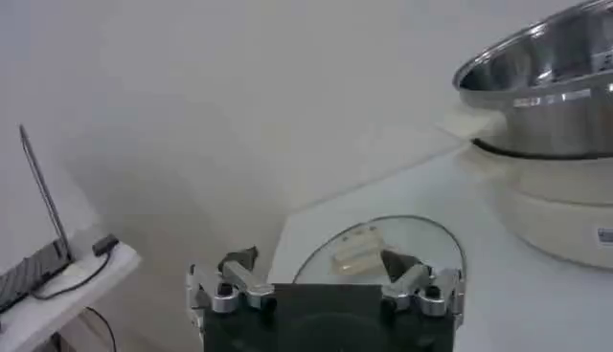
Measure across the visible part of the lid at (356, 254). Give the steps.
Physical size ≈ 27.5 cm
Endpoints: (303, 264), (455, 238)
Apparent size = √((455 - 303)² + (264 - 238)²) = 154 px
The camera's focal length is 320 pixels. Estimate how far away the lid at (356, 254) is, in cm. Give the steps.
Depth = focal length × physical size / apparent size = 320 × 27.5 / 154 = 57.1 cm
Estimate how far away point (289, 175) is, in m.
0.792
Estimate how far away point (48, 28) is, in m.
0.712
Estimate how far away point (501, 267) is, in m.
0.401
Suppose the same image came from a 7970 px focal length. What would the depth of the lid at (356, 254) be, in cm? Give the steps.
Depth = focal length × physical size / apparent size = 7970 × 27.5 / 154 = 1423.2 cm
